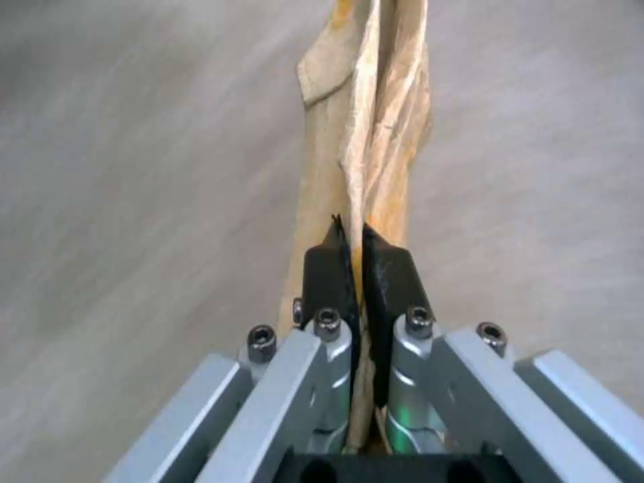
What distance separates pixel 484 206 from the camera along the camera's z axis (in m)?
0.404

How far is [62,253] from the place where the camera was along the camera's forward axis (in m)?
0.266

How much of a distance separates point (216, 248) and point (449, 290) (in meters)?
0.241

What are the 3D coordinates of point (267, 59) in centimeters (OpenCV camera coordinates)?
(-6.8, -16.9, 39.9)

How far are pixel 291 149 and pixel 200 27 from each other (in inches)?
6.49

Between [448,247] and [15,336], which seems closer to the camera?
[15,336]

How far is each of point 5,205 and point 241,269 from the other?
194 mm

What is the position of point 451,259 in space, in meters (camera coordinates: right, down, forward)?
(0.143, 0.015, 0.363)

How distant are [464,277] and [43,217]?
404 millimetres

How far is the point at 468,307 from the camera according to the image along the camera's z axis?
347mm

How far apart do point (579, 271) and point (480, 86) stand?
23.5 centimetres

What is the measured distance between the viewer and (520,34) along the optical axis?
57.2 cm

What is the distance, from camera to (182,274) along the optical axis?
0.933 feet

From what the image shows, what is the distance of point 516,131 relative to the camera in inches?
18.59

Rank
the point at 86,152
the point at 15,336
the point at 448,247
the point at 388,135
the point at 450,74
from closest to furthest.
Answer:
1. the point at 388,135
2. the point at 15,336
3. the point at 86,152
4. the point at 448,247
5. the point at 450,74

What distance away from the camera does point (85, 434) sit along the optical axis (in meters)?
0.229

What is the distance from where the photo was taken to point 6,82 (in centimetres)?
30.5

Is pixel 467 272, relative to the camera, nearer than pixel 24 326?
No

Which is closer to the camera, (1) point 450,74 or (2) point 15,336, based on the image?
(2) point 15,336

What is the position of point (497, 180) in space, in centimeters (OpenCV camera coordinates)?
(22.9, -6.1, 42.6)

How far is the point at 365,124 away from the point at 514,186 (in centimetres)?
38.4

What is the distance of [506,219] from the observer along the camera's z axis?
405 mm

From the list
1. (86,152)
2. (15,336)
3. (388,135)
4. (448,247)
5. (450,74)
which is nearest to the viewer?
(388,135)
